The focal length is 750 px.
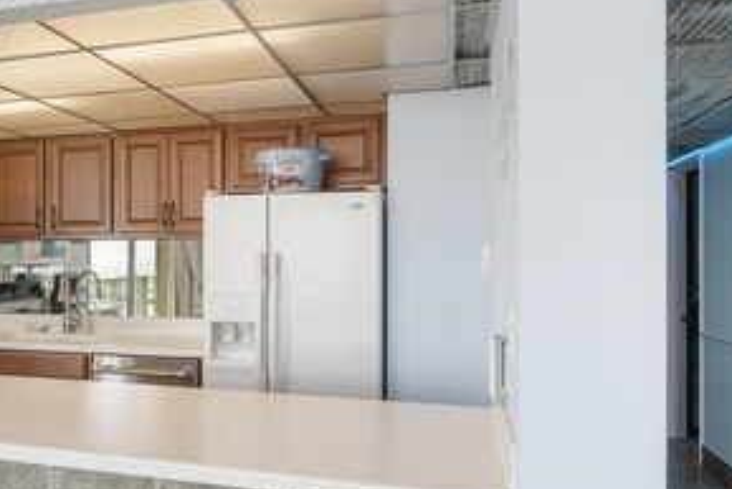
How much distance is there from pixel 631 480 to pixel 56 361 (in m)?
3.14

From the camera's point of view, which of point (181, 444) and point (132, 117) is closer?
point (181, 444)

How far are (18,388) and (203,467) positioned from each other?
1.04 meters

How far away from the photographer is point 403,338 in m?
3.55

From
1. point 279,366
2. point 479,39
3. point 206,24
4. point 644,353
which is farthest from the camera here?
point 279,366

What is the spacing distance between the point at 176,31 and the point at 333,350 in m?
1.65

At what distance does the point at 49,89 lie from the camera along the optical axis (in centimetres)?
308

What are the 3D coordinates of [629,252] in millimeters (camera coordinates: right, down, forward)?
(423, 11, 1386)

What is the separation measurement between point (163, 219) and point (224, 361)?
99cm

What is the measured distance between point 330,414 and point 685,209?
4563 mm

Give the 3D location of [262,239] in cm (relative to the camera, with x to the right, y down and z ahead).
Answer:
(-50, -2, 348)

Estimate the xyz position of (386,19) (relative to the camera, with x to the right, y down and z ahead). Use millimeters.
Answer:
(48, -718, 2436)

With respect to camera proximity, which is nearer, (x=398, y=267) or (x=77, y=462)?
(x=77, y=462)

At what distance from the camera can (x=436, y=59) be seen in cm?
299

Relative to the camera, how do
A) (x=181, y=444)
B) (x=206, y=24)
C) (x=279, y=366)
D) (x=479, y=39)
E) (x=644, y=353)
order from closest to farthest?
(x=644, y=353), (x=181, y=444), (x=206, y=24), (x=479, y=39), (x=279, y=366)

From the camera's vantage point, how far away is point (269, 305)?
3.45 metres

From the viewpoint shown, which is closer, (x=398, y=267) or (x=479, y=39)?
(x=479, y=39)

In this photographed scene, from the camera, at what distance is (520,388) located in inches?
55.5

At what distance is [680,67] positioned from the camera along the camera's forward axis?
122 inches

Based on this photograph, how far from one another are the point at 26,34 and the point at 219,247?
148cm

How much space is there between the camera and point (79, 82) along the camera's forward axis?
9.80 feet

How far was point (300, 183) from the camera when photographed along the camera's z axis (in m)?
3.58

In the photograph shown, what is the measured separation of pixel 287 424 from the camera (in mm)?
1975
